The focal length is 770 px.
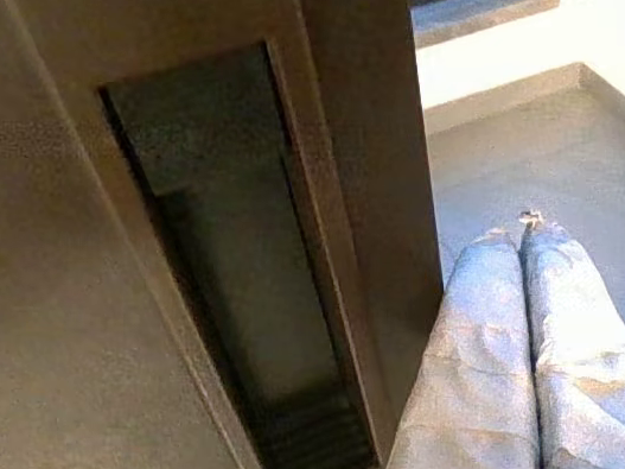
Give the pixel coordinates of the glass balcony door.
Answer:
[39, 247]

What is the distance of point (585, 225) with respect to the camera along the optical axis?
163.5 cm

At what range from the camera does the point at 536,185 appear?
5.755 ft

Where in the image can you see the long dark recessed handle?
(236, 270)

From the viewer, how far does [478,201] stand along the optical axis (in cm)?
175.0

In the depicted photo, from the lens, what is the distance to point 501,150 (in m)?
1.870
